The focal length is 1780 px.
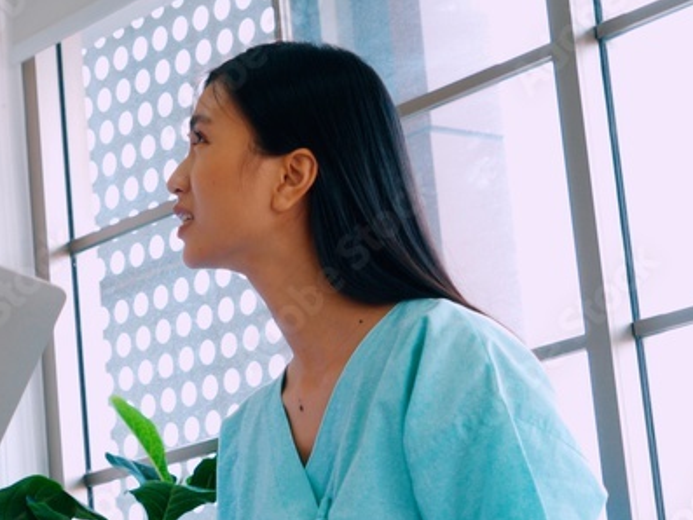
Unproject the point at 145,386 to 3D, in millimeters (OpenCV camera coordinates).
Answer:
(-572, 362, 5067)

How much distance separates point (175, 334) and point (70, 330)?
19.3 inches

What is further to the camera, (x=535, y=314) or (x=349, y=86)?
(x=535, y=314)

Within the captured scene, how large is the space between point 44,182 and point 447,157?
1591 mm

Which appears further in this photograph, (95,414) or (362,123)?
(95,414)

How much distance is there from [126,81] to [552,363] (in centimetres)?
184

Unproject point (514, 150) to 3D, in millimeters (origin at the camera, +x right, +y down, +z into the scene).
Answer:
(374, -246, 4080)

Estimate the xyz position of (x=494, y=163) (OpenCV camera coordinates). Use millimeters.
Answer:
(335, -221, 4119)

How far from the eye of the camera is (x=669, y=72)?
3834 mm

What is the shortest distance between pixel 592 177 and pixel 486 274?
16.0 inches

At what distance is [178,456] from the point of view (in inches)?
192

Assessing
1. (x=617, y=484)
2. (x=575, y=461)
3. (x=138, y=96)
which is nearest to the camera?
(x=575, y=461)

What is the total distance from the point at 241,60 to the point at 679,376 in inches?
76.5

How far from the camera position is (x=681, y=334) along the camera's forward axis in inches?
148

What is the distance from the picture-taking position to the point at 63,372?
527cm

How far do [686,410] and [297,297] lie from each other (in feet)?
6.42

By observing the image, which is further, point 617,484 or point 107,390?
point 107,390

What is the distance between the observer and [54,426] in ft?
17.2

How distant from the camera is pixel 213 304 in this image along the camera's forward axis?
481 centimetres

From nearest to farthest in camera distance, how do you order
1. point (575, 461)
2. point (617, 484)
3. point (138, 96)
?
point (575, 461)
point (617, 484)
point (138, 96)

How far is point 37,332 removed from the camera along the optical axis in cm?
154

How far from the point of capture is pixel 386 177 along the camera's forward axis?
1.94 meters

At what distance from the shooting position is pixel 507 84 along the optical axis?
4.10 metres
